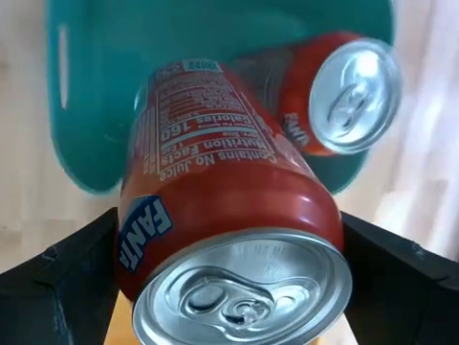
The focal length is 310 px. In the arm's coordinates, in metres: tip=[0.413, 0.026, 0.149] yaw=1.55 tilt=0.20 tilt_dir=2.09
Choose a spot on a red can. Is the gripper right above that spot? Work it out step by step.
Red can: at (232, 267)
Spot straight below the gripper: (230, 225)
Gap right in the image ≈ -0.008 m
Gap up in the image ≈ 0.006 m, ignoring height (the point only appears below the landing spot because of the viewpoint)
Image right, in the arm's axes = (cos(yaw), sin(yaw)) = (cos(1.55), sin(1.55)) = (0.021, 1.000)
Image up, in the arm's axes = (-sin(yaw), cos(yaw)) = (-1.000, 0.021)
Move = gap right × image right + gap up × image up = -0.008 × (0.021, 1.000) + 0.006 × (-1.000, 0.021) = (-0.006, -0.008) m
Target = tip + move = (0.413, 0.026) + (-0.006, -0.008) = (0.407, 0.018) m
Length of the move = √((-0.006)² + (-0.008)²) = 0.010 m
Lined up (within 0.02 m)? 0.010 < 0.02, so yes
